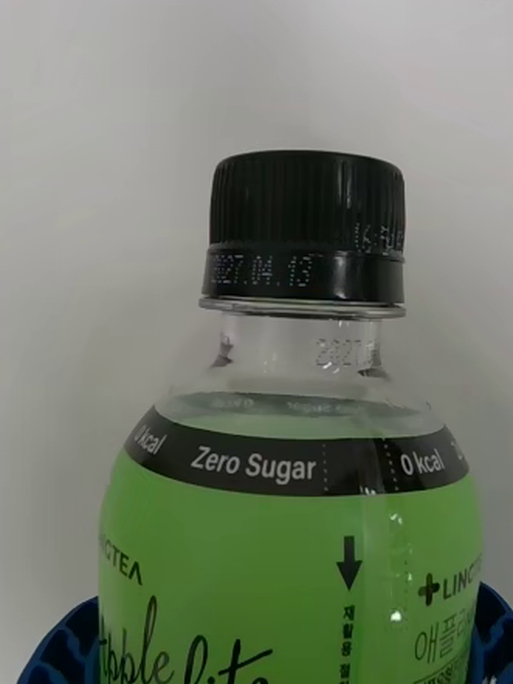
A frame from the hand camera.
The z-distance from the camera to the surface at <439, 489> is 9.0 centimeters.
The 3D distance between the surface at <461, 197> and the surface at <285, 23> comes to 5.6 centimeters.
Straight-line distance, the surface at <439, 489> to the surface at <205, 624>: 4.0 centimeters.
